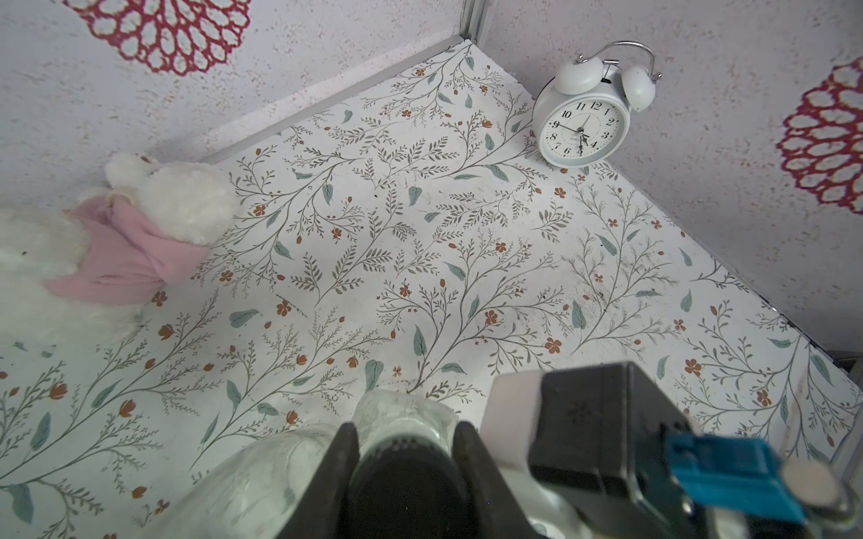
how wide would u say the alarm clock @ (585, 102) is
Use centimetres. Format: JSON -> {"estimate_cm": 11.0}
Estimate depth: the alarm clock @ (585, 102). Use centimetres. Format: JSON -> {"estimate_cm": 36.0}
